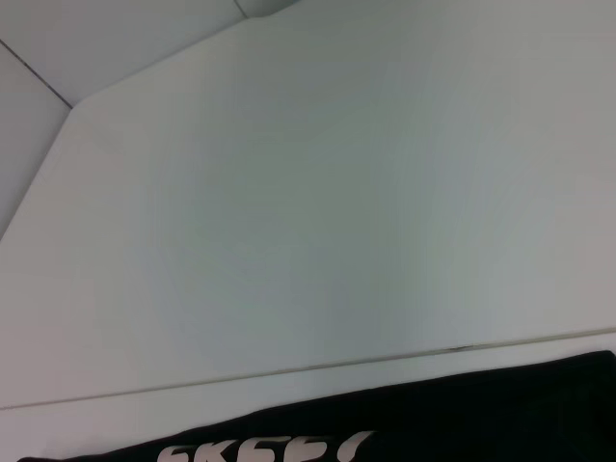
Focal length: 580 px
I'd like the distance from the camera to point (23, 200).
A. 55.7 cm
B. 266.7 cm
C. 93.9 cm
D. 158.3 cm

C

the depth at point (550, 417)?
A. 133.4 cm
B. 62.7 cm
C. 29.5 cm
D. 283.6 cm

C

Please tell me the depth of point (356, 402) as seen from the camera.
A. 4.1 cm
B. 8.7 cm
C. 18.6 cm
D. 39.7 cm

D

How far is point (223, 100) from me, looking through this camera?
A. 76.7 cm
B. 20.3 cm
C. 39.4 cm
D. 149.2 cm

A

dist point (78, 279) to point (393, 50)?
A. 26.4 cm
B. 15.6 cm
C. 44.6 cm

C

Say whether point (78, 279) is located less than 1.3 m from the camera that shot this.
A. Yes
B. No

A

